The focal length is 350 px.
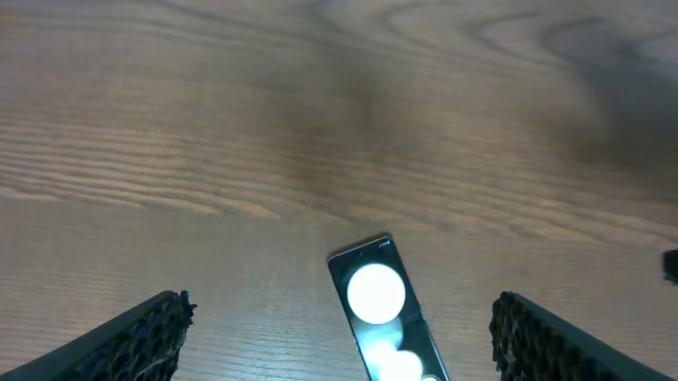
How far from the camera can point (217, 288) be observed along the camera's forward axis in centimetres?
32.8

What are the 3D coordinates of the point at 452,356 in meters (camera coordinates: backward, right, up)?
(-0.328, 0.107, -0.159)

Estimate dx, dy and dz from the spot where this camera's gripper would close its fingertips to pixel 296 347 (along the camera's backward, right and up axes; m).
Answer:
(-0.225, -0.041, -0.113)

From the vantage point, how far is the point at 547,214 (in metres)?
0.367

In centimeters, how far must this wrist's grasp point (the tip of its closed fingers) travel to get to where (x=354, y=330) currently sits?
24.9

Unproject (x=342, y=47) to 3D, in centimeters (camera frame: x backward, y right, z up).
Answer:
(-39.6, 0.1, 16.6)

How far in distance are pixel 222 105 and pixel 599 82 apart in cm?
44.0

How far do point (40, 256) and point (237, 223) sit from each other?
18.6 centimetres

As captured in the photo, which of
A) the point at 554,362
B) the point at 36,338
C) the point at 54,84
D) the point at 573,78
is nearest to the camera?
the point at 554,362

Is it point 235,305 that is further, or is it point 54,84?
point 54,84

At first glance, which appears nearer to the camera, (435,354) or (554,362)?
(554,362)

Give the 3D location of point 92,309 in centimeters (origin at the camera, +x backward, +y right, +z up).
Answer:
(-31.7, -23.1, -11.0)

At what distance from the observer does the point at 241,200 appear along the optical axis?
0.348 metres

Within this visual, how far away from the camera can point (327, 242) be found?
344mm

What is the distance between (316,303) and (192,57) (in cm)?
29.8

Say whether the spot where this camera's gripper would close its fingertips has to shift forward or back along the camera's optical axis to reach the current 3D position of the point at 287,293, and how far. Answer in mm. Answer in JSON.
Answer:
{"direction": "forward", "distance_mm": 236}

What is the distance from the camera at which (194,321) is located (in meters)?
0.320

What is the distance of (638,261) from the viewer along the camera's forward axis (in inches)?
14.22

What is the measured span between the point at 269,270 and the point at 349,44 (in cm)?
26.6

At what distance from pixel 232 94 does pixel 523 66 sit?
34.0cm

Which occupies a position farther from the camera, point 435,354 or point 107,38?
point 107,38

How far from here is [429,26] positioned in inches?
16.17

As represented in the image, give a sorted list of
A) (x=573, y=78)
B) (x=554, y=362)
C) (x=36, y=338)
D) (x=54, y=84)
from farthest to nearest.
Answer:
(x=573, y=78) > (x=54, y=84) > (x=36, y=338) > (x=554, y=362)

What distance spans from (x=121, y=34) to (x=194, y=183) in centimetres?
19.7

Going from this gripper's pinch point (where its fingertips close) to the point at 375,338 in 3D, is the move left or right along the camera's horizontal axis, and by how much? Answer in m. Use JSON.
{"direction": "right", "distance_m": 0.033}

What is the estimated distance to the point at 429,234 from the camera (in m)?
0.353

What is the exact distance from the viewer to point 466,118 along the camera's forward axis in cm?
38.6
